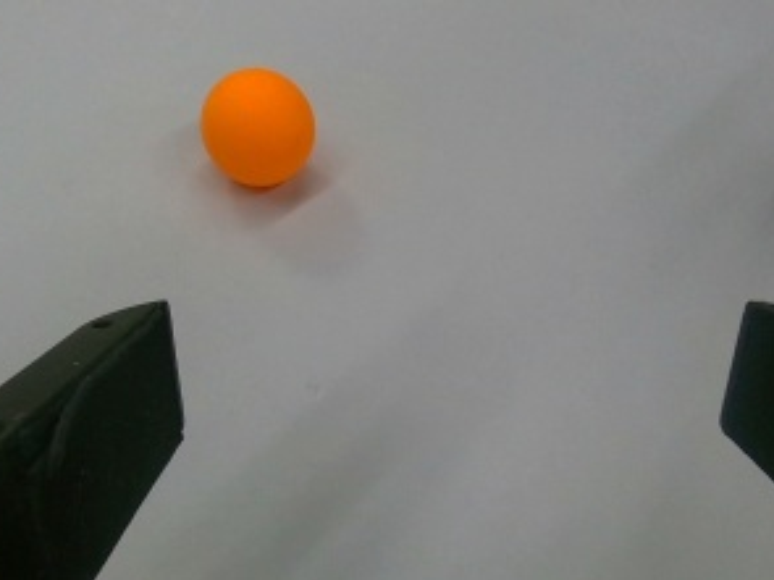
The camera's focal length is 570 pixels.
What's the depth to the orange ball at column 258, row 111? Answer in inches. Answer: Roughly 7.5 inches
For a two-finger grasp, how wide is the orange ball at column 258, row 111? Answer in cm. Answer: Roughly 3.9 centimetres
